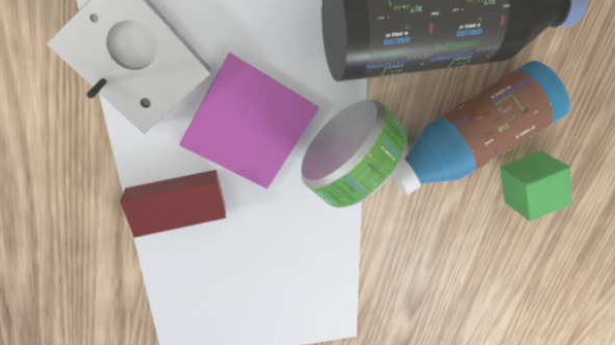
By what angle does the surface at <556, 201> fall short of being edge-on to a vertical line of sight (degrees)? 90
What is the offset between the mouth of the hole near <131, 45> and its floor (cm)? 1
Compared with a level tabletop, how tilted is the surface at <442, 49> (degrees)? 27
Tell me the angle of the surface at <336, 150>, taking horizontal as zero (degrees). 90
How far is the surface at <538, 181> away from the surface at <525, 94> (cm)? 9
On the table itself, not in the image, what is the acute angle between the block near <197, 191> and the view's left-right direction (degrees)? 8
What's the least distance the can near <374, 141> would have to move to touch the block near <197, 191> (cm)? 7
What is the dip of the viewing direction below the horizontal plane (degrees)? 64
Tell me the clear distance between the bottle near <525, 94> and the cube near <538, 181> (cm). 4
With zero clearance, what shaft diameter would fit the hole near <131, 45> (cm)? 3
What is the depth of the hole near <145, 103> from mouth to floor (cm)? 1
